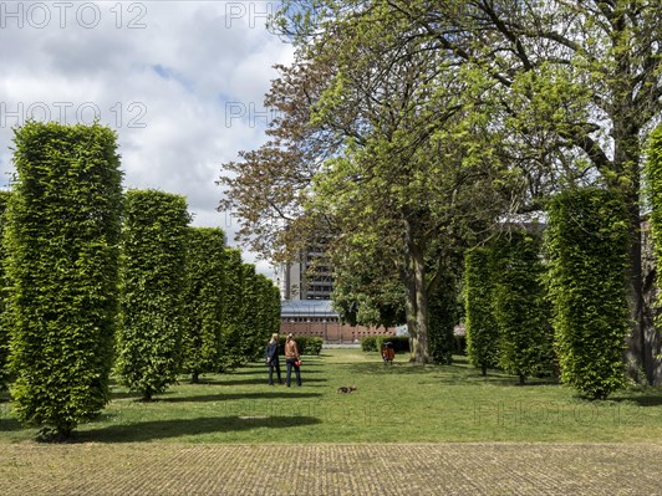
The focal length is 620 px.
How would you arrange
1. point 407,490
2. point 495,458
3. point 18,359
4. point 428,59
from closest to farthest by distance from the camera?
point 407,490 < point 495,458 < point 18,359 < point 428,59

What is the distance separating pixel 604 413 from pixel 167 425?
9613 mm

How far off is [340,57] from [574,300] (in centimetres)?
939

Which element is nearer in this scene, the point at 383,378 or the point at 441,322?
the point at 383,378

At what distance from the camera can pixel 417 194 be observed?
65.5ft

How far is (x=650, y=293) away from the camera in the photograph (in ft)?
65.4

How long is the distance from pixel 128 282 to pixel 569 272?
1144 centimetres

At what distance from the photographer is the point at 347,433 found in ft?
37.7

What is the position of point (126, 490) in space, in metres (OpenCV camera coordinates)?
(-2.47, 2.93, 7.58)

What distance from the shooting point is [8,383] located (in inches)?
615

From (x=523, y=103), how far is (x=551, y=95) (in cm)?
184

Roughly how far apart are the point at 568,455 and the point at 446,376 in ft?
50.0

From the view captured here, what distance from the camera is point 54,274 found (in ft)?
36.7

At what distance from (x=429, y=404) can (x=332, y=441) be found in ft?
18.9

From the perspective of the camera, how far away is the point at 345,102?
19.7m

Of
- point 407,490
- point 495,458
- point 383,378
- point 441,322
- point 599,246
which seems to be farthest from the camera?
point 441,322

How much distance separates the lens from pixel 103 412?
14620 millimetres

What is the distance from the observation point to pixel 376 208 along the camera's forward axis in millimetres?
20889

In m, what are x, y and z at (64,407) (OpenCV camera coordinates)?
(-4.66, 2.78, 11.00)

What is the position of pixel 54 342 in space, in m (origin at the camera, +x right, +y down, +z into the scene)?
(-4.90, 1.67, 11.15)

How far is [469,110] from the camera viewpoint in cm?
1678

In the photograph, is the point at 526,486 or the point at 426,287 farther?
the point at 426,287

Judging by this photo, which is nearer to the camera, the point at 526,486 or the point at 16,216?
the point at 526,486
